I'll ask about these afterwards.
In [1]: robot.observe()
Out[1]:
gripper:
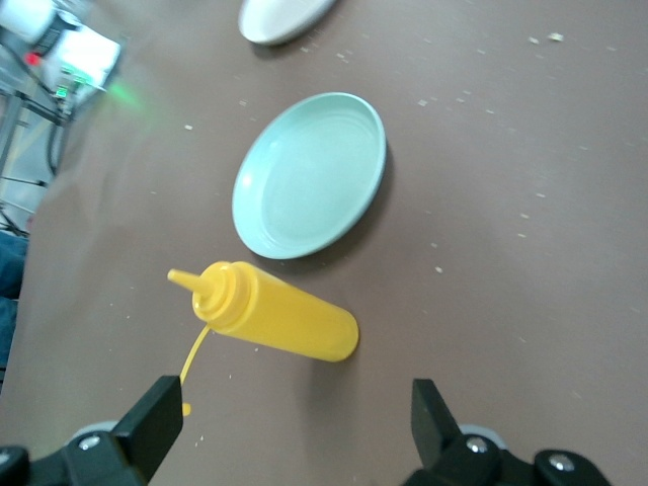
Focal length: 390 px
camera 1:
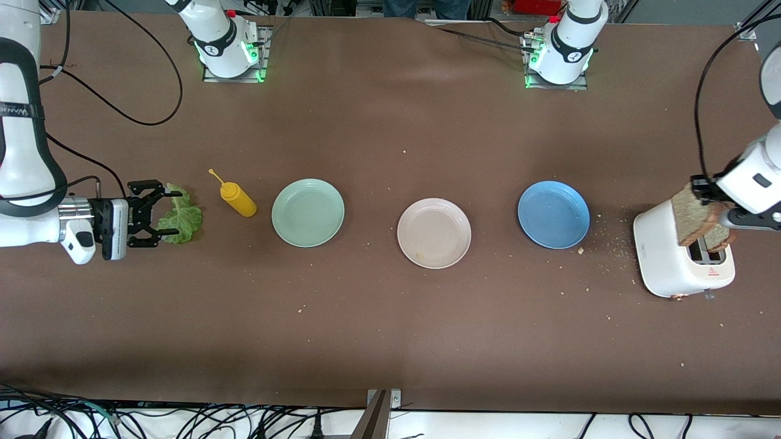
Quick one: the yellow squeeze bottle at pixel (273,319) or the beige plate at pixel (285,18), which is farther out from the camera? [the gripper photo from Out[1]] The beige plate.
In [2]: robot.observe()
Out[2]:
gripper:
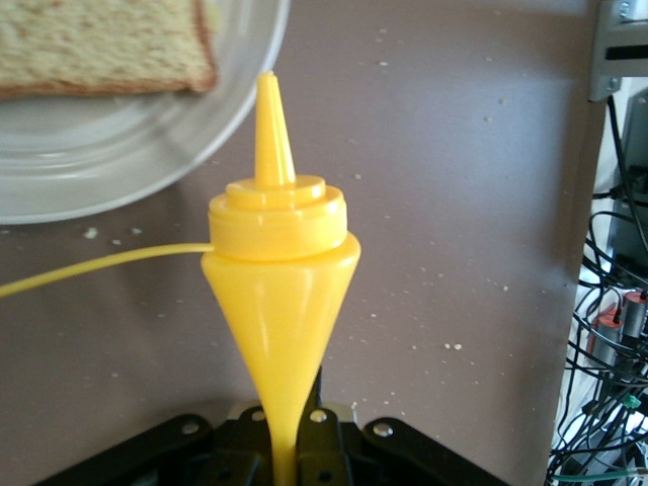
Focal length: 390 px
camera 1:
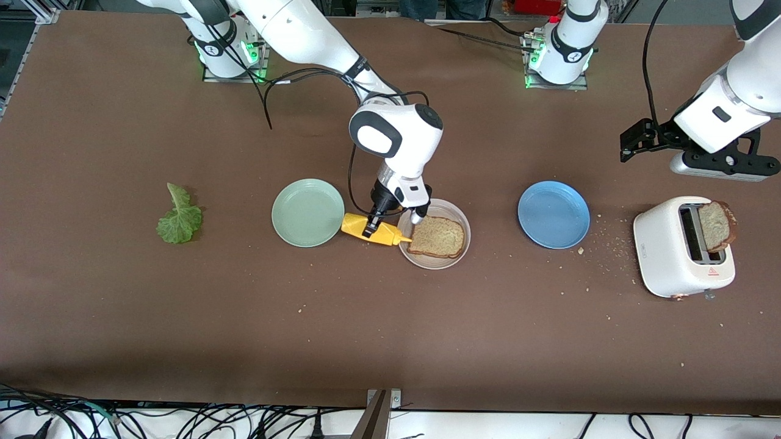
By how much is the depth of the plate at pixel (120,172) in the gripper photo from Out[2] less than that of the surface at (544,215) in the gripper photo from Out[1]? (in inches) 5.1 inches.
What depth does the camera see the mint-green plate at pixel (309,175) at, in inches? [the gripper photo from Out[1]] Roughly 17.4 inches.
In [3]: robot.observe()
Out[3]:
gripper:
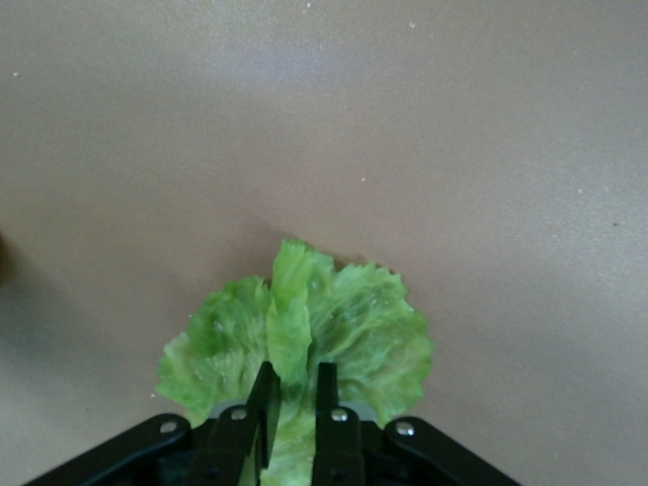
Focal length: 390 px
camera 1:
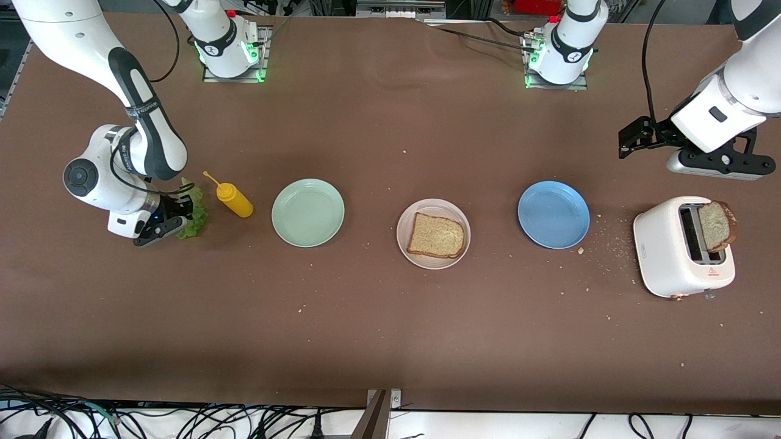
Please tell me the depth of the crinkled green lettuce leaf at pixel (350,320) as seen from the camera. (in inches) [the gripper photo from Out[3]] Roughly 5.6 inches.
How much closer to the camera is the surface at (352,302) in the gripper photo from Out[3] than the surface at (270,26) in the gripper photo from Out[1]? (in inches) 17.5 inches.
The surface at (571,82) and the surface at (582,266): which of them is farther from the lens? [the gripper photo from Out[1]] The surface at (571,82).
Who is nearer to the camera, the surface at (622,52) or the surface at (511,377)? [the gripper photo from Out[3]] The surface at (622,52).
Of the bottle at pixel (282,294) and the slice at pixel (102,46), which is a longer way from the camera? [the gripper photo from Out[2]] The slice.
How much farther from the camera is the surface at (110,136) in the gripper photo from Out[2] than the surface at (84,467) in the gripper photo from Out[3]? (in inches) 2.7 inches.
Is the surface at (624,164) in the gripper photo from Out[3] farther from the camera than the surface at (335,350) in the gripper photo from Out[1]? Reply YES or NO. NO.
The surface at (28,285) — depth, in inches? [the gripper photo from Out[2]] Roughly 6.7 inches.
